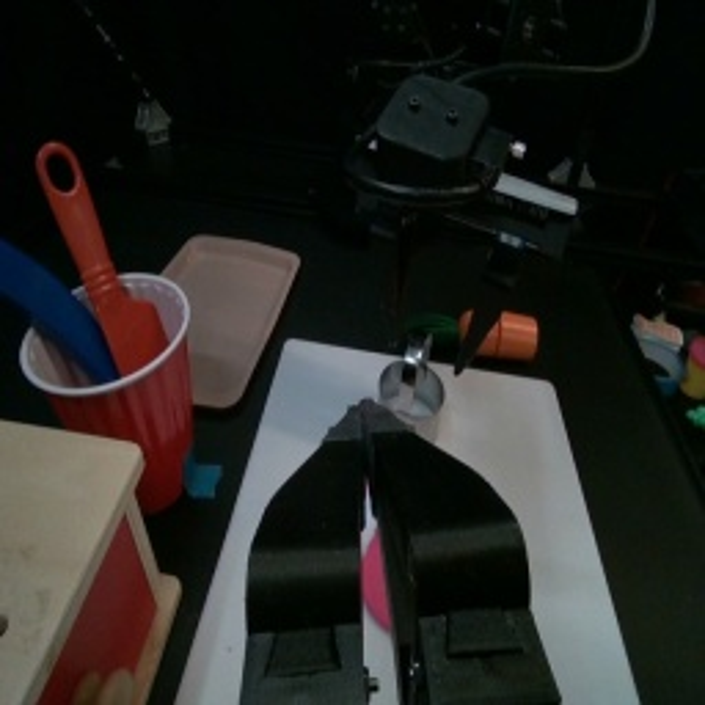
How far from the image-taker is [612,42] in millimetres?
573

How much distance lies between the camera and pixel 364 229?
1.857 ft

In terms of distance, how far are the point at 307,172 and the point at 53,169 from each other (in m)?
0.35

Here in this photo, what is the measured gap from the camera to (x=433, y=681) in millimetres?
69

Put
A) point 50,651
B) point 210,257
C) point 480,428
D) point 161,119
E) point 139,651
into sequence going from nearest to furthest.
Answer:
point 50,651, point 139,651, point 480,428, point 210,257, point 161,119

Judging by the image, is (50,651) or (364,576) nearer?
(50,651)

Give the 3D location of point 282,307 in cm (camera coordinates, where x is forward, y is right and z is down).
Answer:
(45.8, -7.8, -4.1)

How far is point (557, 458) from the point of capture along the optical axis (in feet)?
1.19

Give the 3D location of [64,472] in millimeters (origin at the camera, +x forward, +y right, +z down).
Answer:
(198, -135, 40)

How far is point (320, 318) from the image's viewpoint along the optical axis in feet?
1.52

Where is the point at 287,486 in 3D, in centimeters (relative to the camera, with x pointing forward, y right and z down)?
(9.2, -1.5, 2.0)

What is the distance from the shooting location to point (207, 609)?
270 mm

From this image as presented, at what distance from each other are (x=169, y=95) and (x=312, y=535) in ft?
2.59

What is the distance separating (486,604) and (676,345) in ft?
2.43

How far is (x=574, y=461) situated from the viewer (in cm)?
36.4

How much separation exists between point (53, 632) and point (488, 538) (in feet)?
0.55

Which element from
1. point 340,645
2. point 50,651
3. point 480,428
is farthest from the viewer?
point 480,428

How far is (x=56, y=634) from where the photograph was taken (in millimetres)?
158

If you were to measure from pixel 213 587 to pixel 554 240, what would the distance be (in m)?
0.27

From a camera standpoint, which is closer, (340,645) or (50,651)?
(340,645)

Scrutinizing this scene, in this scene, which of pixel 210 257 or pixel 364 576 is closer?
pixel 364 576

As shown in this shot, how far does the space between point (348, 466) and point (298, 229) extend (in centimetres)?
50.5

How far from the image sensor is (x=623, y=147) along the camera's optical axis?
63.6cm
